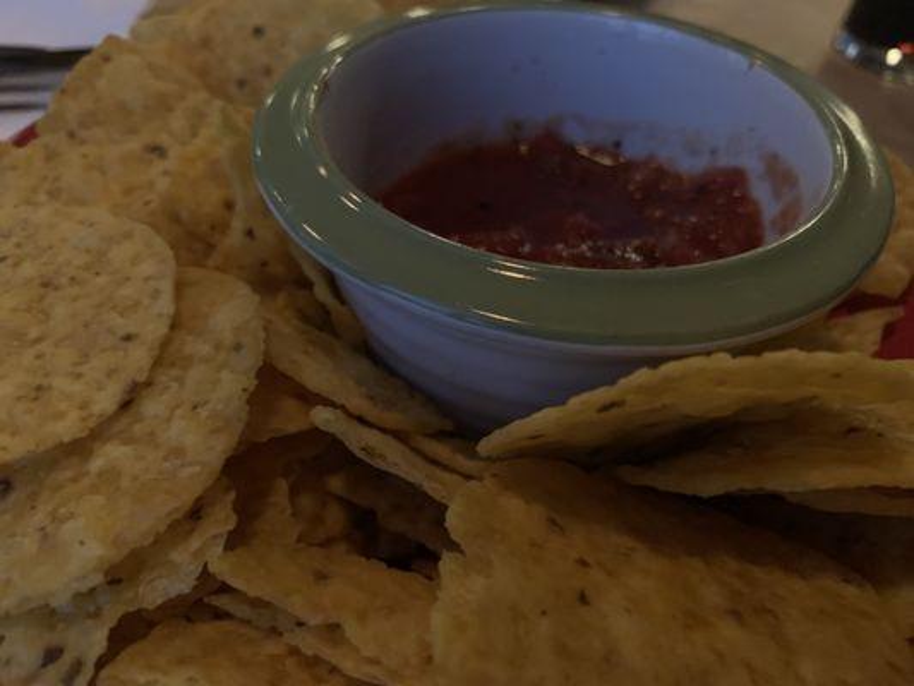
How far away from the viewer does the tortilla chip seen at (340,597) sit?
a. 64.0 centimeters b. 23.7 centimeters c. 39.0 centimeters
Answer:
b
